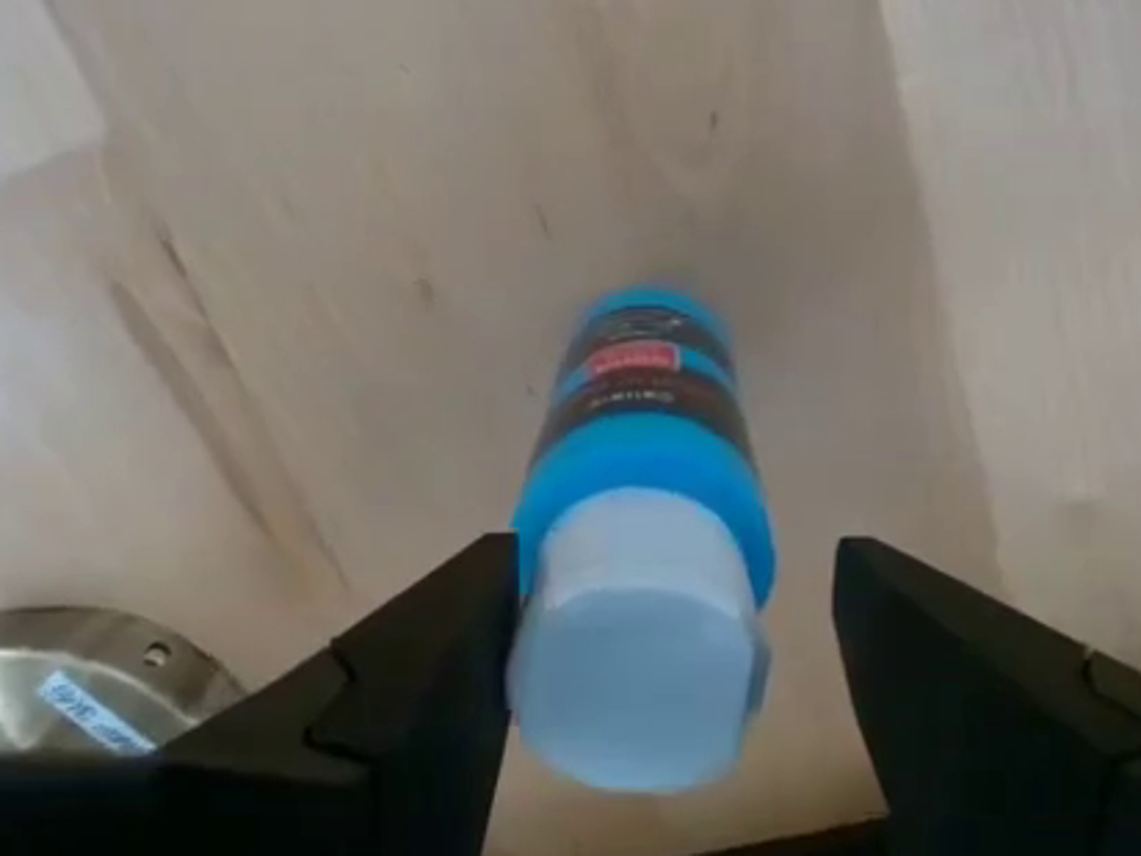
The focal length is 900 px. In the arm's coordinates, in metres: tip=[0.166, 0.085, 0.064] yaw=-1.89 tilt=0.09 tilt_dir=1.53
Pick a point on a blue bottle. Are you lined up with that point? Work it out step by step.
Blue bottle: at (642, 470)
Spot straight below the gripper: (690, 574)
Gap right in the picture ≈ -0.006 m
Gap up in the picture ≈ 0.013 m
Picture right, in the arm's axes = (cos(yaw), sin(yaw)) = (cos(-1.89), sin(-1.89)) = (-0.314, -0.949)
Picture up, in the arm's axes = (-sin(yaw), cos(yaw)) = (0.949, -0.314)
Move = gap right × picture right + gap up × picture up = -0.006 × (-0.314, -0.949) + 0.013 × (0.949, -0.314) = (0.014, 0.002) m
New position = tip + move = (0.166, 0.085) + (0.014, 0.002) = (0.180, 0.087) m
Length of the move = √(0.014² + 0.002²) = 0.014 m
Lined up (within 0.02 m)? 0.014 < 0.02, so yes
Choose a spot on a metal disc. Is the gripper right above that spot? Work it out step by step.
Metal disc: at (40, 691)
Spot straight below the gripper: (690, 574)
Gap right in the picture ≈ -0.148 m
Gap up in the picture ≈ -0.077 m
Picture right, in the arm's axes = (cos(yaw), sin(yaw)) = (cos(-1.89), sin(-1.89)) = (-0.314, -0.949)
Picture up, in the arm's axes = (-sin(yaw), cos(yaw)) = (0.949, -0.314)
Move = gap right × picture right + gap up × picture up = -0.148 × (-0.314, -0.949) + (-0.077) × (0.949, -0.314) = (-0.027, 0.165) m
New position = tip + move = (0.166, 0.085) + (-0.027, 0.165) = (0.139, 0.250) m
Length of the move = √((-0.027)² + 0.165²) = 0.167 m
Lined up (within 0.02 m)? 0.167 ≥ 0.02, so no
